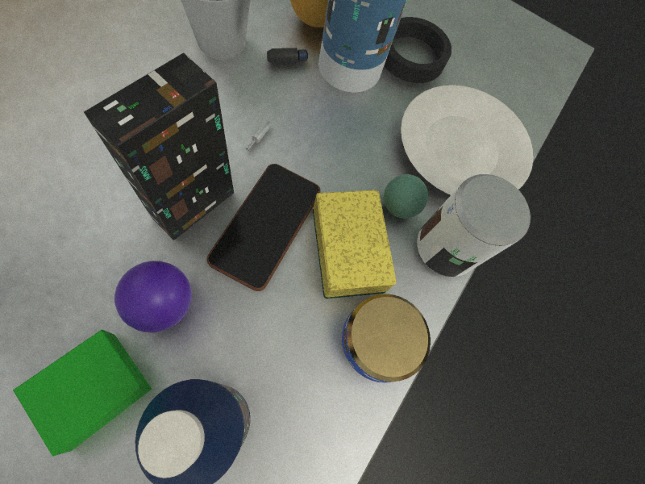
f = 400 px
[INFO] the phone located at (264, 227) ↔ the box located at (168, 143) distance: 15.6 cm.
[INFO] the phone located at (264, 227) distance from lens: 43.9 cm.
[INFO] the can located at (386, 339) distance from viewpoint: 38.5 cm.
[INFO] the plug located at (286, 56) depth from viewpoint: 52.3 cm.
